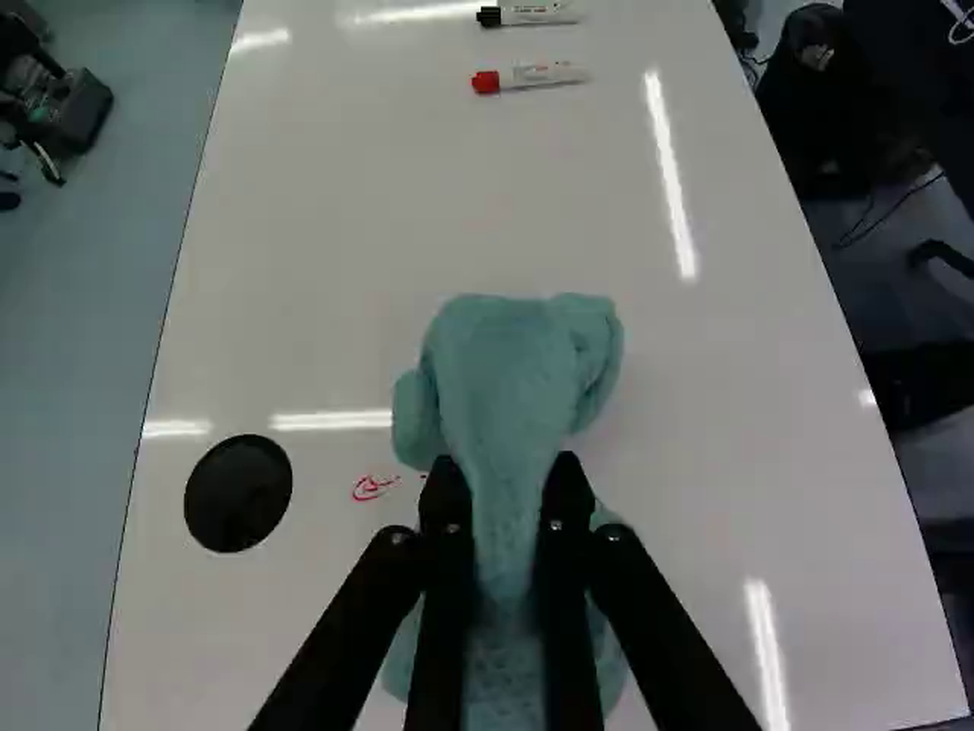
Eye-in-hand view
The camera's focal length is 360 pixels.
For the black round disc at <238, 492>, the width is 9 cm.
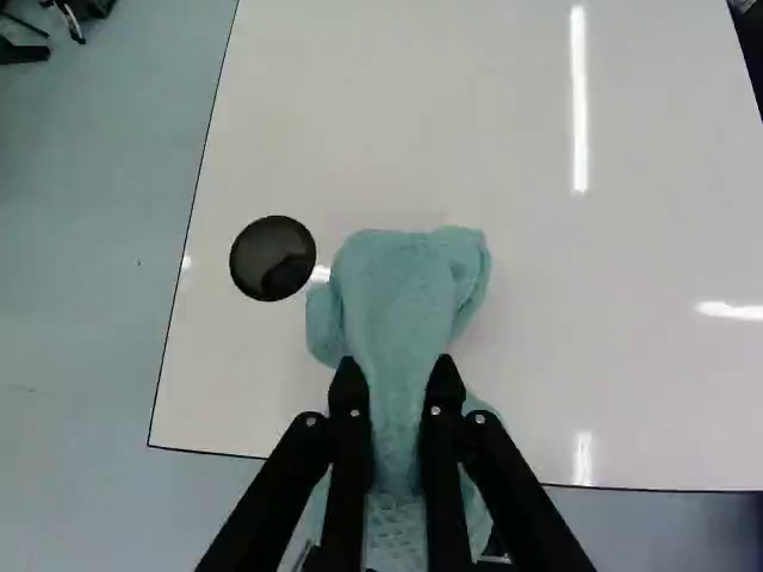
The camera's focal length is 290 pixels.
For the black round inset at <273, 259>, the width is 9 cm.
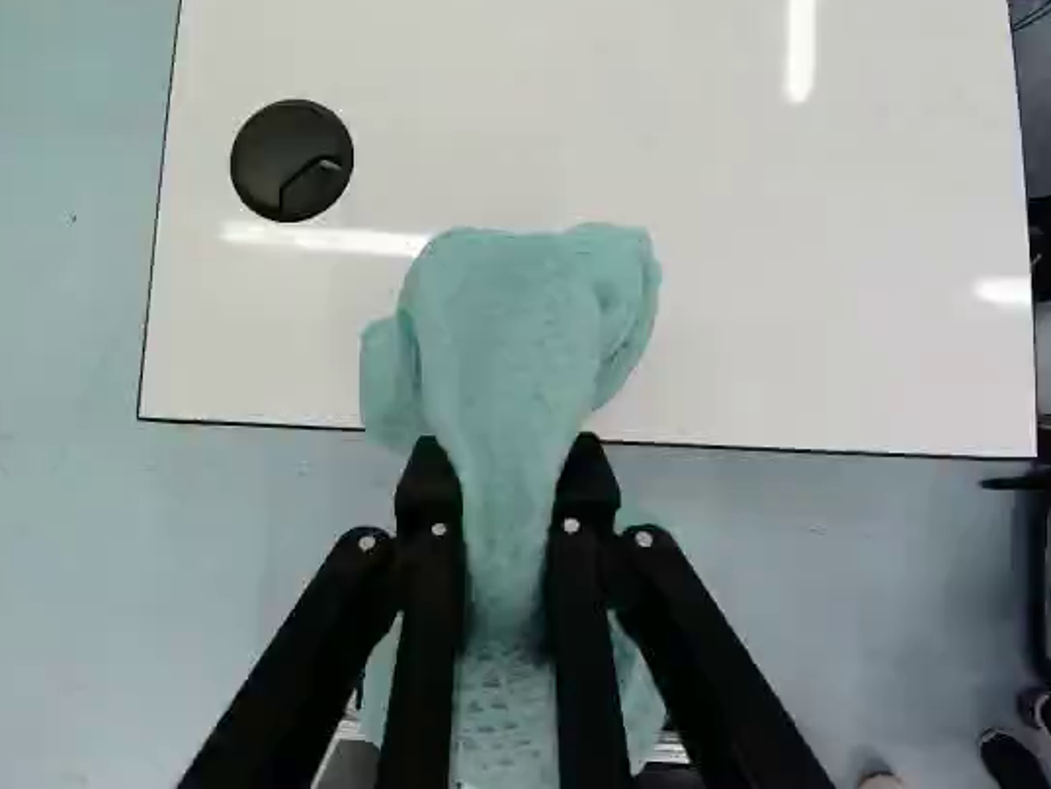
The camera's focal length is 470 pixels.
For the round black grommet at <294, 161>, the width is 9 cm.
